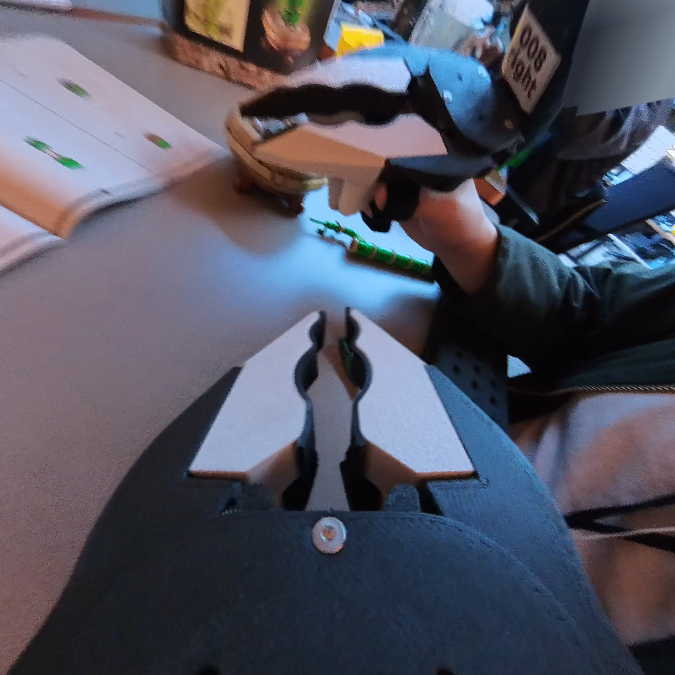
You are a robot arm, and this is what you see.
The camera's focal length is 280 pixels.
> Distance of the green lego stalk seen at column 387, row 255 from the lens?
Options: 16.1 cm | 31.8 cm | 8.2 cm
31.8 cm
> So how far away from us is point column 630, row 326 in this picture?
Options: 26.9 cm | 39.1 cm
26.9 cm
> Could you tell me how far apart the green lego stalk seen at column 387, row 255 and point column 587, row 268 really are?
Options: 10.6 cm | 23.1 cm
23.1 cm
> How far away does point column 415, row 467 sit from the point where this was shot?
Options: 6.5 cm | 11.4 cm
6.5 cm
